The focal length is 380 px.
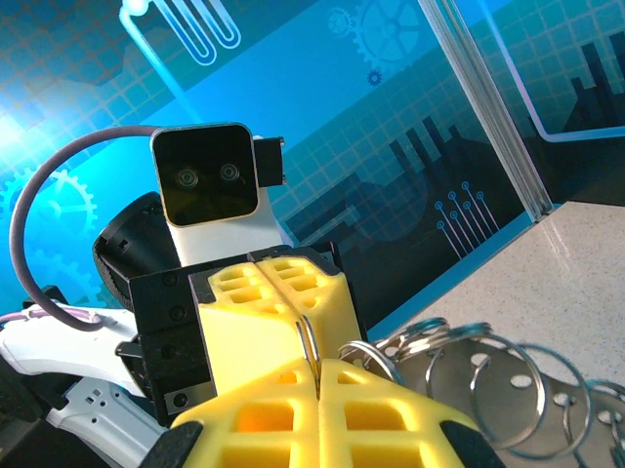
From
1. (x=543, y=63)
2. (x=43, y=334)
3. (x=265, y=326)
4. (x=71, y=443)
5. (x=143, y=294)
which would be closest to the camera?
(x=265, y=326)

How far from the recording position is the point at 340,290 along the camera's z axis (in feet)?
0.402

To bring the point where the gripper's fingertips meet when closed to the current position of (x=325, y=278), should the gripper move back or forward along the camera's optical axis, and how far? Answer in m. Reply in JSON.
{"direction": "forward", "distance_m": 0.037}

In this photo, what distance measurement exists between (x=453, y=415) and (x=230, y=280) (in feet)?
0.300

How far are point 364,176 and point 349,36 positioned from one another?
26.9 cm

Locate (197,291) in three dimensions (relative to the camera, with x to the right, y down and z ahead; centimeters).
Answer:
(-4.0, 1.8, 13.0)

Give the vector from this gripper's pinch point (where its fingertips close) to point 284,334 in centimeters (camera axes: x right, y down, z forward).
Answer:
(-0.9, -0.9, 0.8)

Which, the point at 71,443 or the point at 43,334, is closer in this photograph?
the point at 43,334

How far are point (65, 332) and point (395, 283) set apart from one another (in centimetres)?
63.2

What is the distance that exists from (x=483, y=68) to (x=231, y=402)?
854 mm

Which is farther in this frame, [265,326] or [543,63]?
[543,63]

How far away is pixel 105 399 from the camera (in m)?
0.441

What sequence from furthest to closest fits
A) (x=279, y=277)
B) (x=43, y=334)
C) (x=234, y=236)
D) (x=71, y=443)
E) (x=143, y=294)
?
1. (x=71, y=443)
2. (x=43, y=334)
3. (x=234, y=236)
4. (x=143, y=294)
5. (x=279, y=277)

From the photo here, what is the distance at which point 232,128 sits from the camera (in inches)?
6.46

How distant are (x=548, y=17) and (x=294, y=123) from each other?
0.444m

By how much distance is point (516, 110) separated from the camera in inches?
29.81

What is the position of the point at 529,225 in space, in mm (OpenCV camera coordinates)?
(466, -26, 820)

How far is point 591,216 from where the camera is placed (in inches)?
27.47

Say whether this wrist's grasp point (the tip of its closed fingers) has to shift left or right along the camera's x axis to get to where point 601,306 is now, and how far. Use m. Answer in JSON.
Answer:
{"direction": "right", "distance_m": 0.398}

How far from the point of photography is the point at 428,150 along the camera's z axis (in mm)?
797

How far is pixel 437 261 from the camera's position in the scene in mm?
846

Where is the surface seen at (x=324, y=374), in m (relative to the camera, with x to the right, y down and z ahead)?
(0.002, 0.029, 0.080)

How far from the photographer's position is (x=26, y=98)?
638mm

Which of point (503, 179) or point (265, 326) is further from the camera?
point (503, 179)

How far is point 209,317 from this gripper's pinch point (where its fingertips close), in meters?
0.042

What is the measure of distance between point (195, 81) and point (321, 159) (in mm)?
271

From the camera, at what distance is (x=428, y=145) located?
31.31 inches
